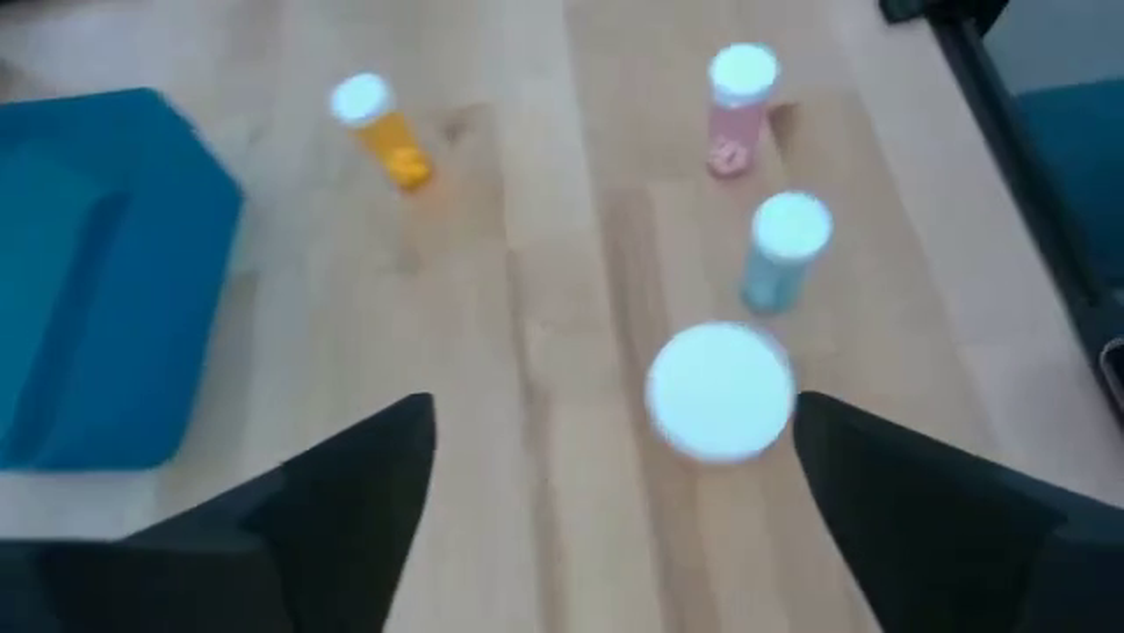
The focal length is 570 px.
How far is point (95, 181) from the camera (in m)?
0.34
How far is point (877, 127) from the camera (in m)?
0.27
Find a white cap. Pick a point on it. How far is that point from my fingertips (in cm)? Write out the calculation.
Where the fingertips would meet: at (619, 421), depth ≈ 11.0 cm
White cap: at (720, 392), depth ≈ 17.7 cm
Ahead = object depth - fingertip depth = 17.7 - 11.0 = 6.7 cm
Right of the fingertips ≈ 3.8 cm
Down from the fingertips ≈ 0.3 cm
Total distance = √(ahead² + right² + down²) = √(6.7² + 3.8² + 0.3²) = 7.7 cm
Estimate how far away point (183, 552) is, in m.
0.05
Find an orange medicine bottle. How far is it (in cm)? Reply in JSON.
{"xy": [364, 108], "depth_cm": 25.4}
